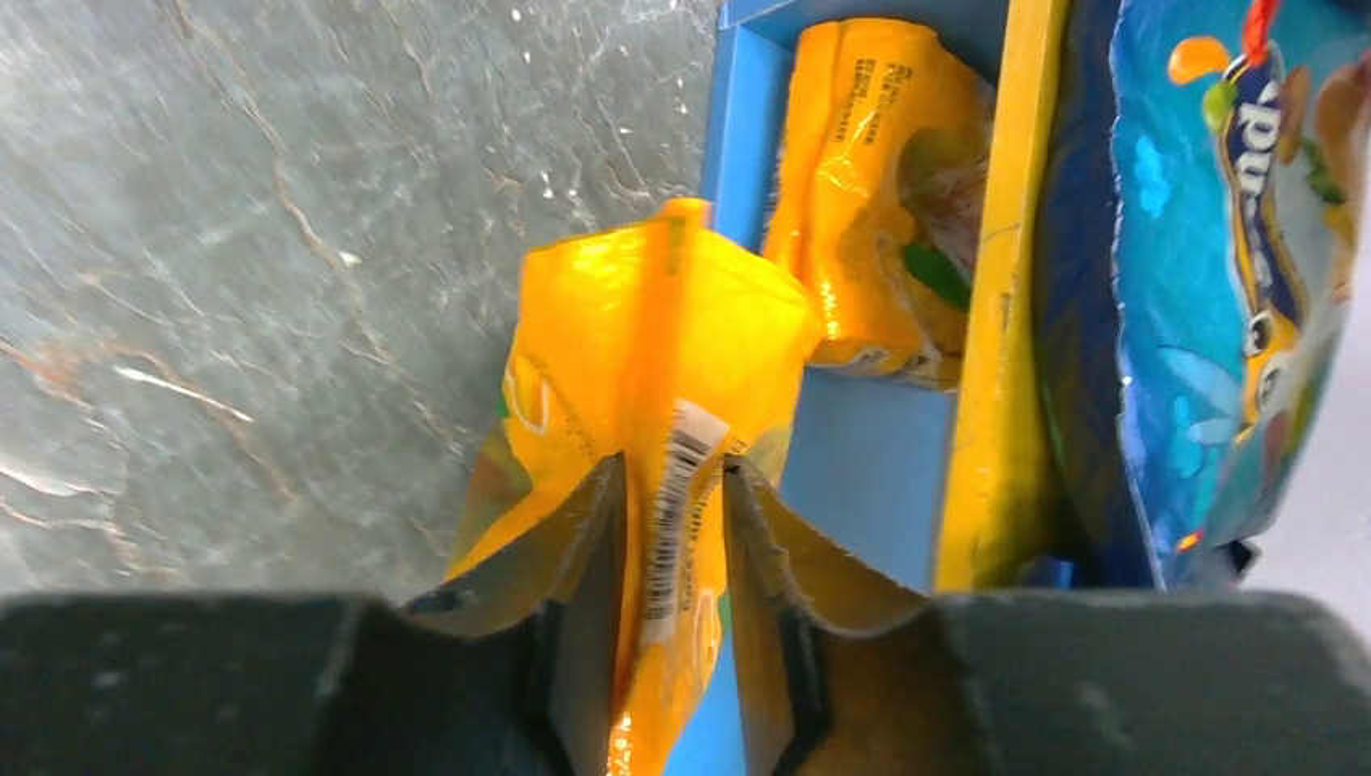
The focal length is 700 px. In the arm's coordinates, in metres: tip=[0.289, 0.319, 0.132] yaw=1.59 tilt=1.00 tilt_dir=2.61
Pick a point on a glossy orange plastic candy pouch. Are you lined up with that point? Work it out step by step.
Glossy orange plastic candy pouch: at (649, 348)
Going straight down, the gripper lands at: (674, 468)
Error right in the picture ≈ -0.003 m
Error up in the picture ≈ 0.026 m
Picture right, in the arm's axes = (cos(yaw), sin(yaw)) = (cos(1.59), sin(1.59)) = (-0.019, 1.000)
Picture up, in the arm's axes = (-sin(yaw), cos(yaw)) = (-1.000, -0.019)
Move = error right × picture right + error up × picture up = -0.003 × (-0.019, 1.000) + 0.026 × (-1.000, -0.019) = (-0.026, -0.003) m
New position = tip + move = (0.289, 0.319) + (-0.026, -0.003) = (0.263, 0.316) m
Length of the move = √((-0.026)² + (-0.003)²) = 0.026 m
Lined up (within 0.02 m)? 0.026 ≥ 0.02, so no
